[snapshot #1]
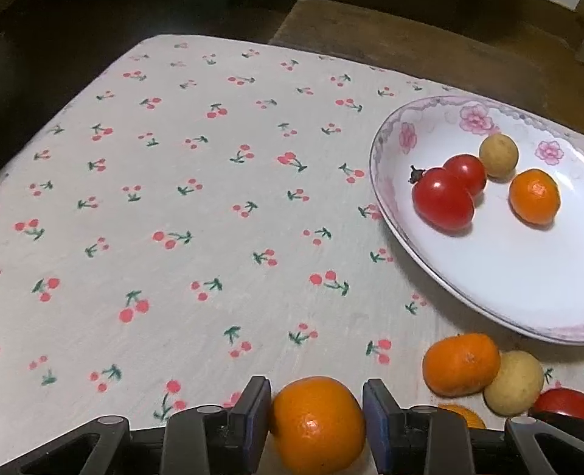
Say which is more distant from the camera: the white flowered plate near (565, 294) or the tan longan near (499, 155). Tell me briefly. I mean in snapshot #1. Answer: That's the tan longan.
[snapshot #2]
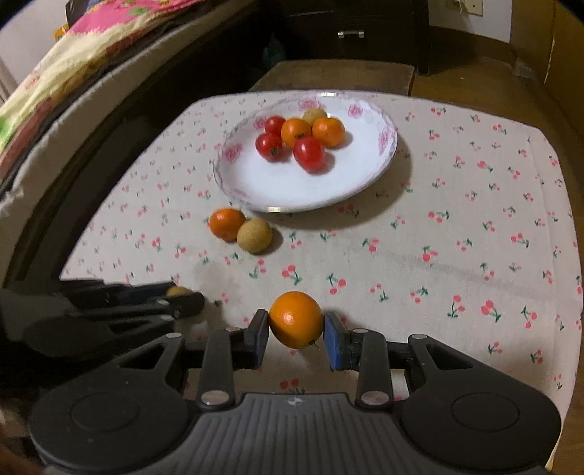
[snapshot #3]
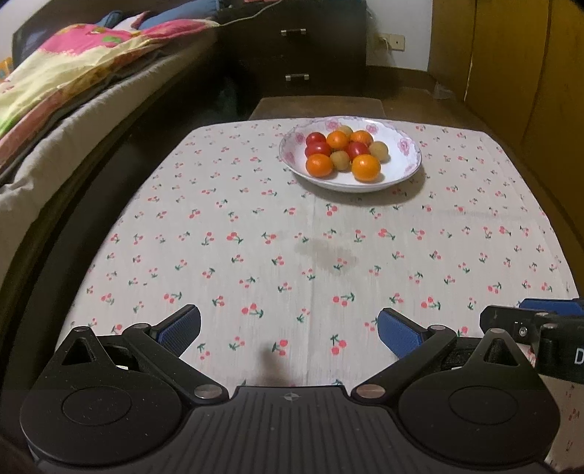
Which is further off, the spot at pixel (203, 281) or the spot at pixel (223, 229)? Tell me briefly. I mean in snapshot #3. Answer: the spot at pixel (223, 229)
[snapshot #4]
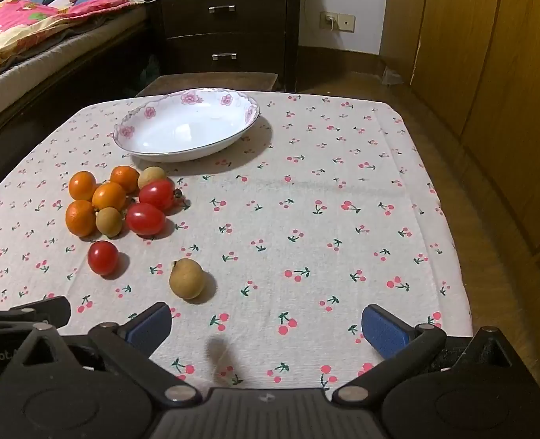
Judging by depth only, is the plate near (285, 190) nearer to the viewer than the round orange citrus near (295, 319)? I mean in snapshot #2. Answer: Nope
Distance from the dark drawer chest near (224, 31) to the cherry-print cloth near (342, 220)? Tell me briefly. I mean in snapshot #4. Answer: Best guess: 1002 mm.
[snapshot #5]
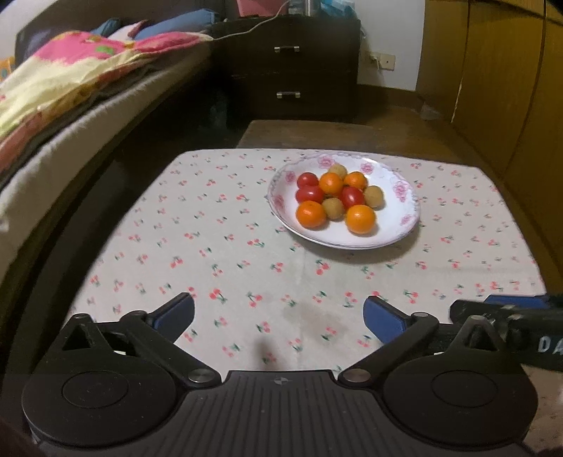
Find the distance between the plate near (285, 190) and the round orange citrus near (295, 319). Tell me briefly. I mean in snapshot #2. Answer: 156 mm
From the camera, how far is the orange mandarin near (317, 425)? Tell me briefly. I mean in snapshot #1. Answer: The depth is 132 mm.
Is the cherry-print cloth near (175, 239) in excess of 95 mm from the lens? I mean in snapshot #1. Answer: Yep
